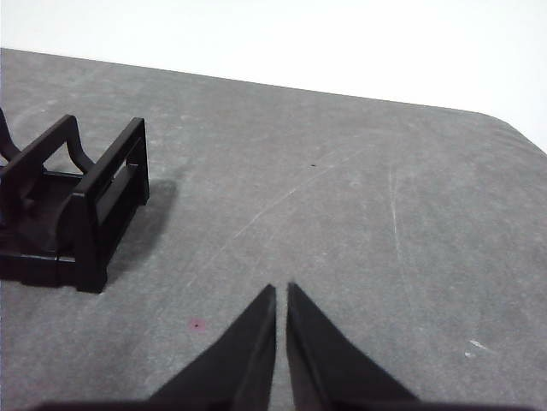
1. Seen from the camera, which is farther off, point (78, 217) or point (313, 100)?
point (313, 100)
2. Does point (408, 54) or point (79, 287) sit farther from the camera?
point (408, 54)
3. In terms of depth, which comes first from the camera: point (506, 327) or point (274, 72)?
point (506, 327)
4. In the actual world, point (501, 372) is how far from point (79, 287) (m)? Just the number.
0.285
